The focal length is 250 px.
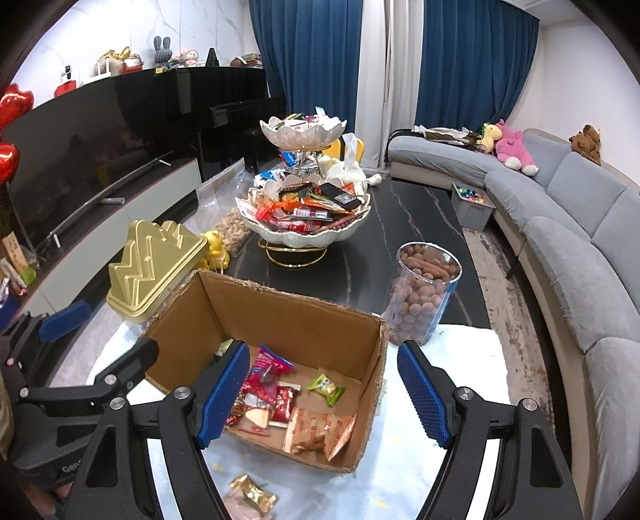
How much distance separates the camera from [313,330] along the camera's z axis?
0.907 ft

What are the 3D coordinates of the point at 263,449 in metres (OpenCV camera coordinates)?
(-0.044, 0.127, 0.144)

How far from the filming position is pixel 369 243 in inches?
23.43

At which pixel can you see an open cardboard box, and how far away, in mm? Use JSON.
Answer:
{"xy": [288, 320], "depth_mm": 280}

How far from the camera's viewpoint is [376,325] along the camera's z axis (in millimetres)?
238

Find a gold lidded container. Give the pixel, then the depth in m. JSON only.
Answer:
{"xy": [154, 268], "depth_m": 0.321}

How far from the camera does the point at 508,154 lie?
146.1 cm

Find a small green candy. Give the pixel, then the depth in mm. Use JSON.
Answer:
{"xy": [326, 387], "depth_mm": 299}

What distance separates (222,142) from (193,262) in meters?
1.678

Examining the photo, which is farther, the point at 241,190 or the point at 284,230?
the point at 241,190

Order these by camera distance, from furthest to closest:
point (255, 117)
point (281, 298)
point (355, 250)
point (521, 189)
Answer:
point (255, 117), point (521, 189), point (355, 250), point (281, 298)

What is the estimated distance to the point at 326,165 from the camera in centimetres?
80.2

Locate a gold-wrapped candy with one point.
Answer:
(253, 495)

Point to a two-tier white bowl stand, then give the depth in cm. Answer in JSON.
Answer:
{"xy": [304, 236], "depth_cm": 42.4}

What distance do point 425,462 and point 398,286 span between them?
0.252 metres

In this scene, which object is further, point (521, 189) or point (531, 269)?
point (521, 189)

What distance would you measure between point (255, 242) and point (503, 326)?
1050 millimetres

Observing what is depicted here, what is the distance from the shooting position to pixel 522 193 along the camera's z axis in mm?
1019

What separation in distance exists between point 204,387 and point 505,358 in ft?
3.472

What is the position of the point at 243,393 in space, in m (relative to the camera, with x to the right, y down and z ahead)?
(-0.107, 0.157, 0.292)

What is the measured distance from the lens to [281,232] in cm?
44.8

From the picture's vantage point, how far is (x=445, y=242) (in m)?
0.610
